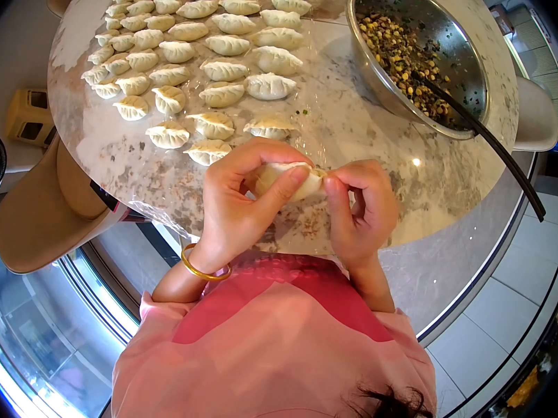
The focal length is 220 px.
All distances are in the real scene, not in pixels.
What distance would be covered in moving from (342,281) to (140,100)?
38.1 centimetres

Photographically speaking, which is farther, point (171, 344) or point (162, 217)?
point (162, 217)

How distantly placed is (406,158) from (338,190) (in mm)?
176

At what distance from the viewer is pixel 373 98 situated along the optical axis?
25.3 centimetres

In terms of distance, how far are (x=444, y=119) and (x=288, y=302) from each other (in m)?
0.34

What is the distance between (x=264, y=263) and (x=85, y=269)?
1395 mm

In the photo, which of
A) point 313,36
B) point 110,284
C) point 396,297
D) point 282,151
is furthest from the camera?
point 396,297

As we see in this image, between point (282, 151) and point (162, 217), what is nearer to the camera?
point (282, 151)

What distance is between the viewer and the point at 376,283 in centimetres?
25.4

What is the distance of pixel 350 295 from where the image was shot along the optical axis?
24.8 centimetres

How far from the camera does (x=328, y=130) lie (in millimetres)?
261

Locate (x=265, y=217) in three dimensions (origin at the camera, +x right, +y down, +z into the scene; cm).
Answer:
(-1.1, 0.7, 17.1)

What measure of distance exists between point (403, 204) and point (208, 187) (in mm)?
271

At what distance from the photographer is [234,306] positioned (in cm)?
21.2

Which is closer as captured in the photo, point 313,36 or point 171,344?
point 171,344

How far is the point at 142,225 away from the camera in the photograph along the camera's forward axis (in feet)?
3.21

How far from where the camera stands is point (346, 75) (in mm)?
247

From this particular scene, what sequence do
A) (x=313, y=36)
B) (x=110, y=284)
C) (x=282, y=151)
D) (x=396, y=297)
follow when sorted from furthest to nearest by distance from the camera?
(x=396, y=297)
(x=110, y=284)
(x=313, y=36)
(x=282, y=151)

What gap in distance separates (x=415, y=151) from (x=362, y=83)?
0.417 feet

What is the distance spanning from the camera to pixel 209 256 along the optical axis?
7.60 inches

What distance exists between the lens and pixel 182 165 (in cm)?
26.2

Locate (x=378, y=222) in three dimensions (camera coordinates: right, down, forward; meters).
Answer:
(0.083, 0.012, 0.167)

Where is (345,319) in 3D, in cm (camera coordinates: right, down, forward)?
(7.6, 12.4, 20.9)
